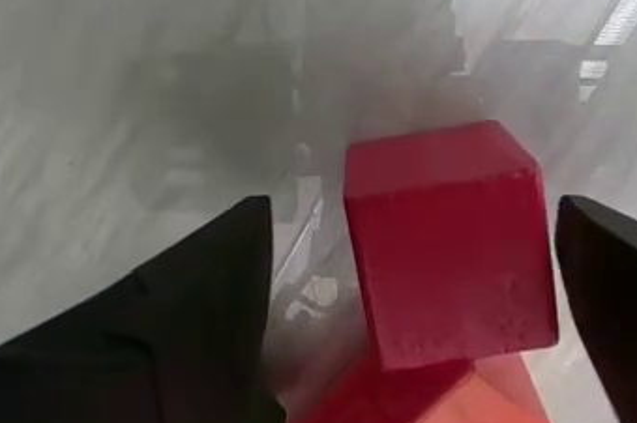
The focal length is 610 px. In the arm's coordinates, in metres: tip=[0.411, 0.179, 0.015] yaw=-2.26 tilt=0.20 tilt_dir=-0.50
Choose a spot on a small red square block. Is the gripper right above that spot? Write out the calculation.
Small red square block: pixel (448, 266)
Going straight down, the gripper lands at: (408, 231)
Error right in the image ≈ 0.005 m
Error up in the image ≈ 0.000 m
Image right, in the arm's axes = (cos(yaw), sin(yaw)) = (cos(-2.26), sin(-2.26)) = (-0.636, -0.772)
Image up, in the arm's axes = (-sin(yaw), cos(yaw)) = (0.772, -0.636)
Move = error right × image right + error up × image up = 0.005 × (-0.636, -0.772) + 0.000 × (0.772, -0.636) = (-0.003, -0.004) m
Target = tip + move = (0.411, 0.179) + (-0.003, -0.004) = (0.408, 0.175) m
Distance to move = √((-0.003)² + (-0.004)²) = 0.005 m
Lined up (within 0.02 m)? 0.005 < 0.02, so yes
